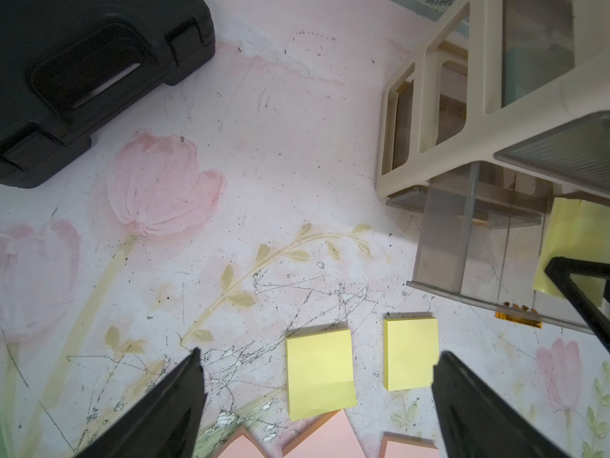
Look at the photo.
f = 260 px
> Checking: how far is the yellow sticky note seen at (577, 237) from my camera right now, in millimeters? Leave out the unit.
198
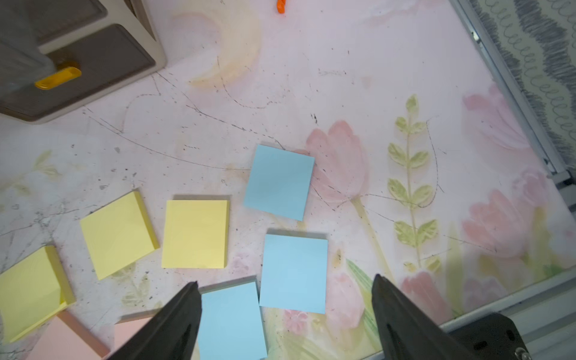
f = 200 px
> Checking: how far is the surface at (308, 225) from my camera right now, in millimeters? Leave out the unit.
259
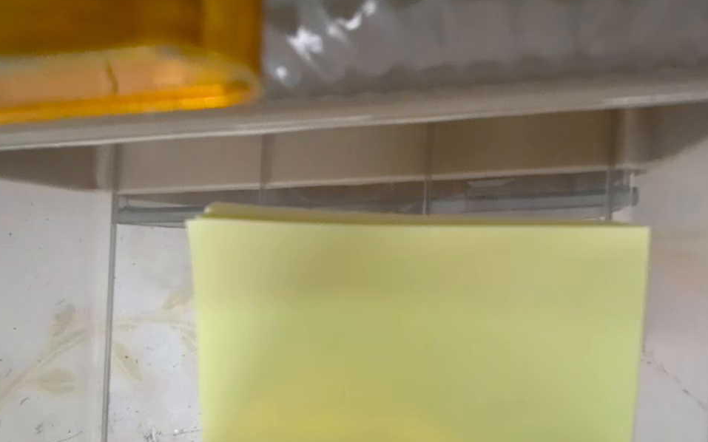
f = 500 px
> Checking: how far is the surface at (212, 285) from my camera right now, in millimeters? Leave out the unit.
90
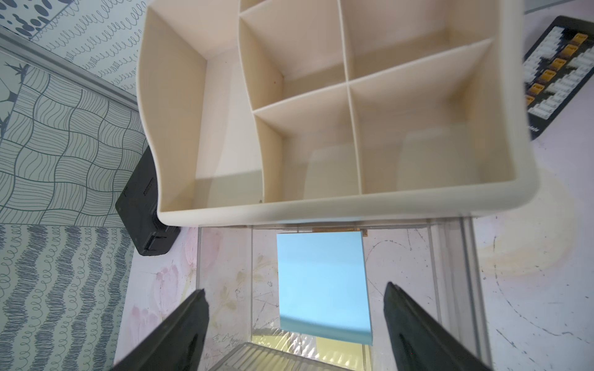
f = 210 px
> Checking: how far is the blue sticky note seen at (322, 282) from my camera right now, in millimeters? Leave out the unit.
170
